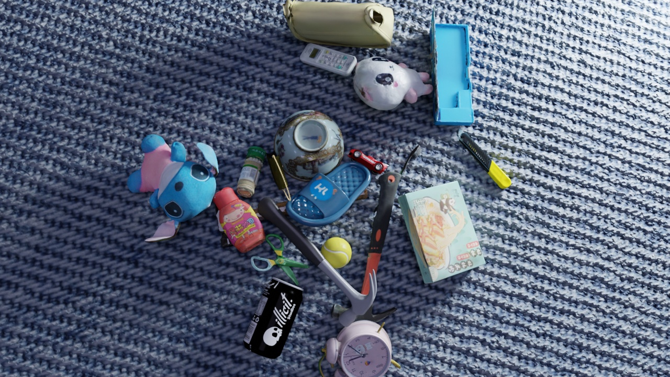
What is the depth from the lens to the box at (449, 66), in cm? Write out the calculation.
Opposite edges: (433, 9), (439, 124)
Real size across the line of sight ≈ 26.2 cm
Size in the image = √((439 - 433)² + (124 - 9)²) = 115 px
Focal length ≈ 480 px
Distance = focal length · real size / size in the image = 480 · 26.2 / 115 = 109.4 cm
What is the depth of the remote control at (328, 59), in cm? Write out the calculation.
Opposite edges: (302, 51), (354, 67)
Real size across the line of sight ≈ 12.3 cm
Size in the image = √((354 - 302)² + (67 - 51)²) = 54 px
Distance = focal length · real size / size in the image = 480 · 12.3 / 54 = 109.3 cm
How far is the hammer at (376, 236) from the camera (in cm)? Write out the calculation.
Opposite edges: (382, 174), (374, 321)
Real size across the line of sight ≈ 31.6 cm
Size in the image = √((382 - 374)² + (321 - 174)²) = 147 px
Distance = focal length · real size / size in the image = 480 · 31.6 / 147 = 103.2 cm
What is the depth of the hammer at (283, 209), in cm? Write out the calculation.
Opposite edges: (220, 240), (366, 189)
Real size across the line of sight ≈ 33.5 cm
Size in the image = √((366 - 220)² + (240 - 189)²) = 155 px
Distance = focal length · real size / size in the image = 480 · 33.5 / 155 = 103.7 cm
